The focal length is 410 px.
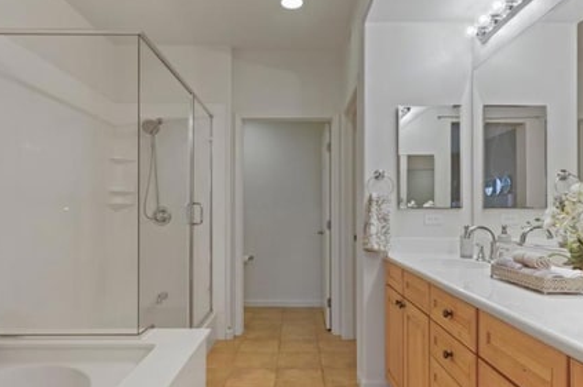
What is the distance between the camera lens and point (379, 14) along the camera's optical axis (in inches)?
100

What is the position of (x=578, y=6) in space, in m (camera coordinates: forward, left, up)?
(1.71, -1.15, 0.75)

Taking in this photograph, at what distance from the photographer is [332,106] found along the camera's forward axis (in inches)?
150

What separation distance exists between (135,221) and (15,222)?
0.76 m

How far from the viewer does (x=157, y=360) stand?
1.63 m

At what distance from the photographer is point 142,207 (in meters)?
2.90

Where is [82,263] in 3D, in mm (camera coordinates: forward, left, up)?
(2791, 1442, -489)

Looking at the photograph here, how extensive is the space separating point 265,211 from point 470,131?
2760mm

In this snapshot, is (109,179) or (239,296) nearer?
(109,179)

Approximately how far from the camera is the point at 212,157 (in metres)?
3.64

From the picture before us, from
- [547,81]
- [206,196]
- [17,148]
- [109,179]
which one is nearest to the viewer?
[547,81]

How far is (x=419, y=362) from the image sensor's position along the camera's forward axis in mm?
1814

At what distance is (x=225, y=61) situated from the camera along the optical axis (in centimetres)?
369

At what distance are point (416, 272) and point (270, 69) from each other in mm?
2574

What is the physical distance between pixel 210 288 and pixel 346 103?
1.98 m

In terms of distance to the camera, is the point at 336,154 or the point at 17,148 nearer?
the point at 17,148

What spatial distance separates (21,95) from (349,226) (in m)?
2.51

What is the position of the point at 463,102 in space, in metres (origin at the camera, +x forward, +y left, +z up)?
(2.64, -1.09, 0.57)

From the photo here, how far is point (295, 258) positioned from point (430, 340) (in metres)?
3.20

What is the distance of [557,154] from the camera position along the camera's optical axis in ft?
6.12

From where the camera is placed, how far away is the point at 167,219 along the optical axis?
3175 millimetres

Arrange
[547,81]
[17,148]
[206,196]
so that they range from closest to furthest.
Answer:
[547,81] → [17,148] → [206,196]
